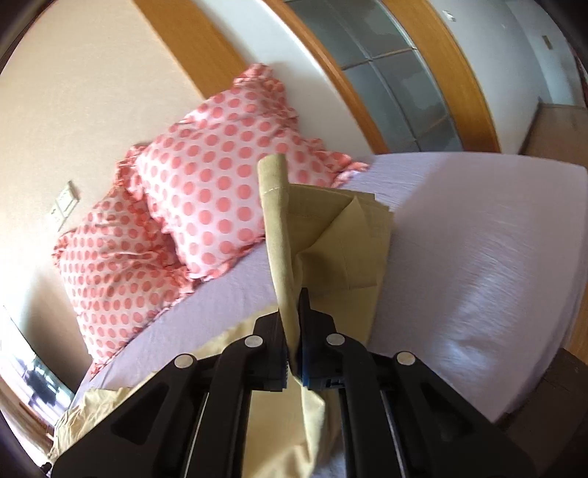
Identify the one closer to the camera: the surface at (204,385) or the surface at (200,295).
1: the surface at (200,295)
2: the surface at (204,385)
Answer: 2
Quick one: depth of the surface at (204,95)?
1: 0.975 metres
2: 0.505 metres
Answer: 2
Estimate how far the surface at (256,307) lies from the surface at (404,210) in the physical scene.
1: 0.352 metres
2: 0.128 metres
3: 0.212 metres
Answer: 3
Checking: how far is the surface at (200,295) from the surface at (170,119)?
1: 5.184 metres
2: 1.071 metres
3: 0.487 metres
4: 2.357 metres
Answer: 3
Tell me if the surface at (218,190) is beyond 0.7 metres from the camera.
1: No
2: Yes
Answer: 1
